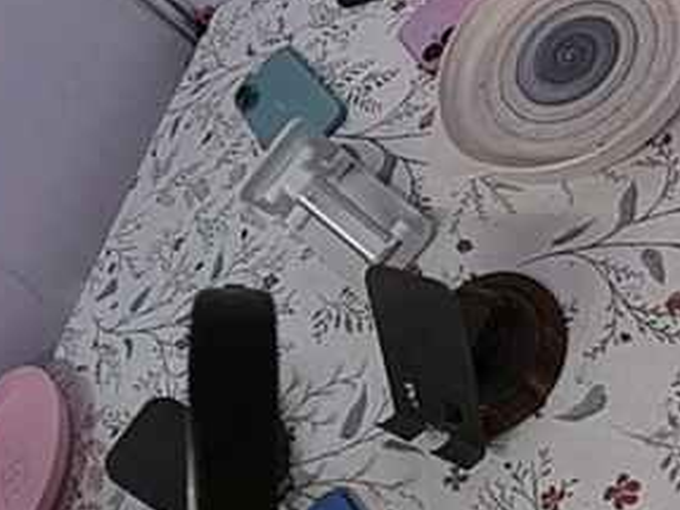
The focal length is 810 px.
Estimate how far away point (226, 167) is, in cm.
70.6
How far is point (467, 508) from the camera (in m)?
0.370
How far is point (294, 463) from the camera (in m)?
0.470
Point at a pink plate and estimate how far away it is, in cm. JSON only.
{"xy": [8, 461], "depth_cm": 69.7}
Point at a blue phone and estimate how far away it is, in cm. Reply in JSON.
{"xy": [283, 93], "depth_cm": 68.9}
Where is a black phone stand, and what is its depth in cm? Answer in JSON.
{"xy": [460, 352], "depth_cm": 35.7}
